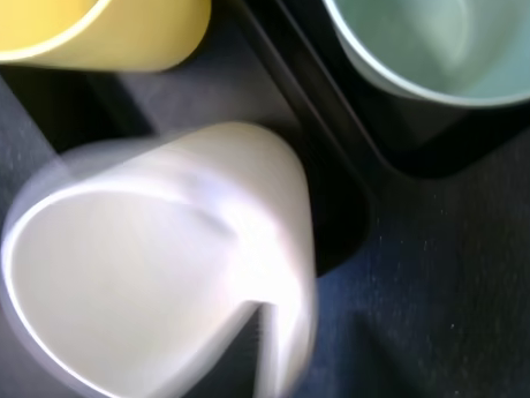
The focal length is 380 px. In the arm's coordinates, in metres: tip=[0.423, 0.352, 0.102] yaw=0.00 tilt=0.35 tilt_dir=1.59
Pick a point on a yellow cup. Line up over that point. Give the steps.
Yellow cup: pixel (106, 27)
Spot straight below the gripper: (307, 327)
Error right in the picture ≈ -0.047 m
Error up in the picture ≈ 0.072 m
Picture right, in the arm's axes = (cos(yaw), sin(yaw)) = (cos(0.00), sin(0.00)) = (1.000, 0.000)
Picture up, in the arm's axes = (-sin(yaw), cos(yaw)) = (0.000, 1.000)
Move = error right × picture right + error up × picture up = -0.047 × (1.000, 0.000) + 0.072 × (0.000, 1.000) = (-0.047, 0.072) m
New position = tip + move = (0.423, 0.352) + (-0.047, 0.072) = (0.376, 0.424) m
Length of the move = √((-0.047)² + 0.072²) = 0.086 m
Lined up to begin with (within 0.02 m)? 0.086 ≥ 0.02, so no
